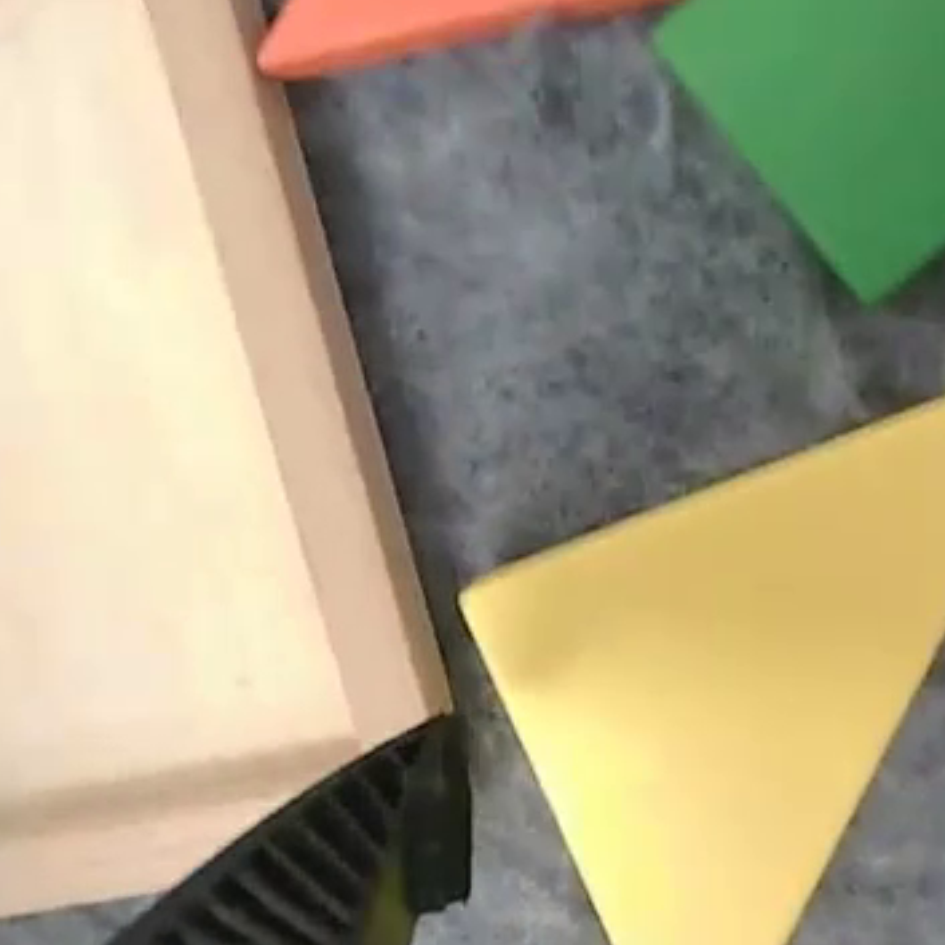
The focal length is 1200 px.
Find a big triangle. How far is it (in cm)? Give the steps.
Position in the image: (750, 700)
Edge pixels: (541, 555), (893, 737)
Span in the image = √((893 − 541)² + (737 − 555)²) = 396 px
True span ≈ 4.3 cm
Depth = focal length × true span ÷ span in the image = 1200 × 4.3 ÷ 396 = 13.0 cm
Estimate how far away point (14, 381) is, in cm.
15.1
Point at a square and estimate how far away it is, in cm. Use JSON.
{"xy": [882, 87], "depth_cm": 11.7}
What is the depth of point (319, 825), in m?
0.108
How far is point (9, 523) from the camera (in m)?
0.155
